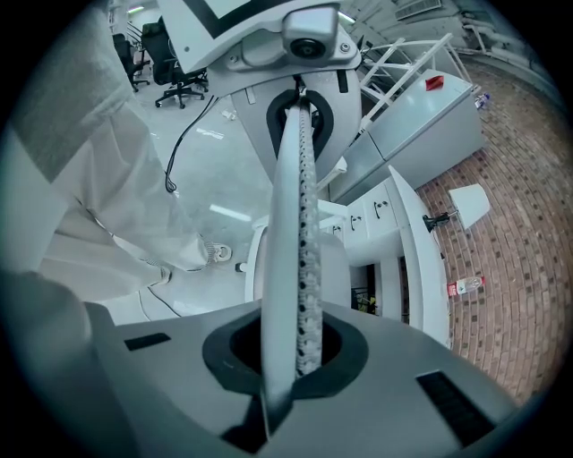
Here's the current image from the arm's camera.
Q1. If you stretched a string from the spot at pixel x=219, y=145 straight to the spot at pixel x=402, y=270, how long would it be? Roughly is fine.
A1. The Euclidean distance from the spot at pixel x=219, y=145 to the spot at pixel x=402, y=270 measures 192 cm.

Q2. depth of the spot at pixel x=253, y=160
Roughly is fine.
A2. The camera is separated from the spot at pixel x=253, y=160 by 113 cm.

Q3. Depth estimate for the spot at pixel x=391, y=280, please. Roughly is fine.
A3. The range from the camera to the spot at pixel x=391, y=280 is 83 cm.

